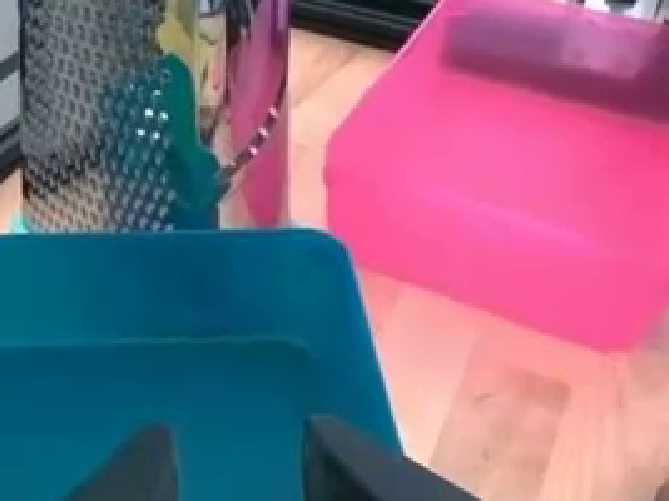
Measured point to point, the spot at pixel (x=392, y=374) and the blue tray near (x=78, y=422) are 0.16 m apart.
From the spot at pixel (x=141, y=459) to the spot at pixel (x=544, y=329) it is 0.39 m.
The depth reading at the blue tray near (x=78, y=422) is 0.36 m.
